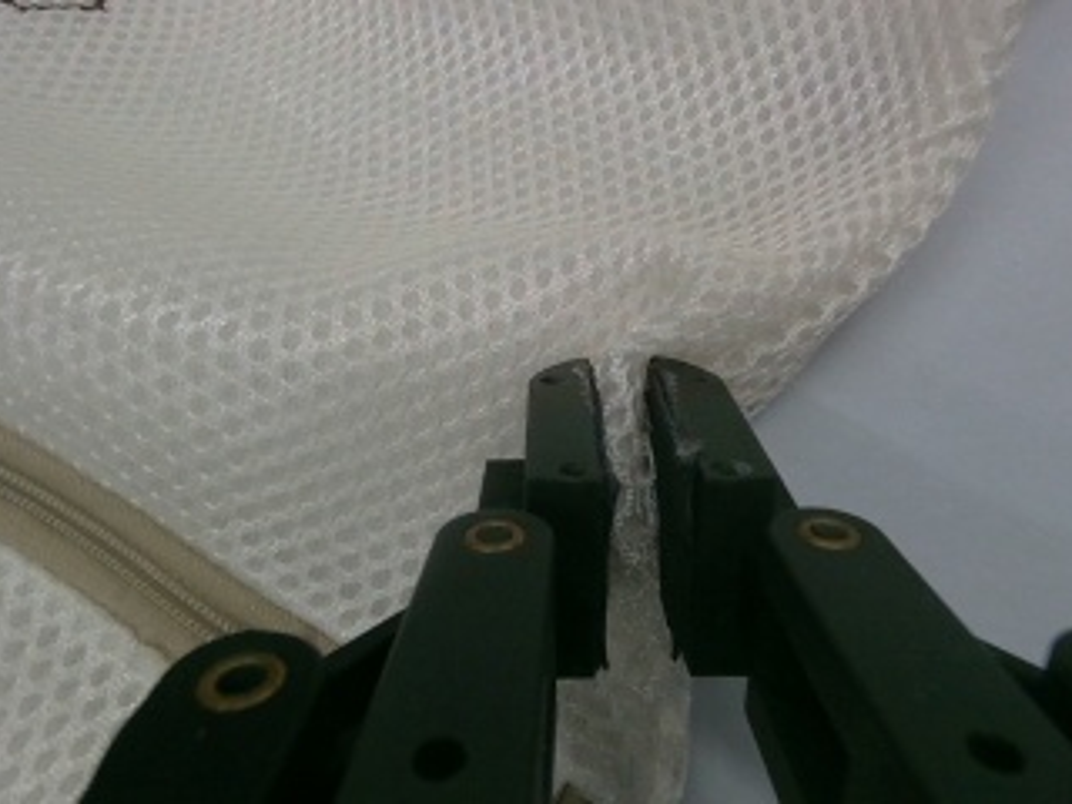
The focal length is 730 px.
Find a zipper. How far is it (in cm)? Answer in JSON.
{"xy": [21, 487], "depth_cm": 11.1}
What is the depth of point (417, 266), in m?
0.12
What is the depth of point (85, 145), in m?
0.15
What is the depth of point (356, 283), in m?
0.11
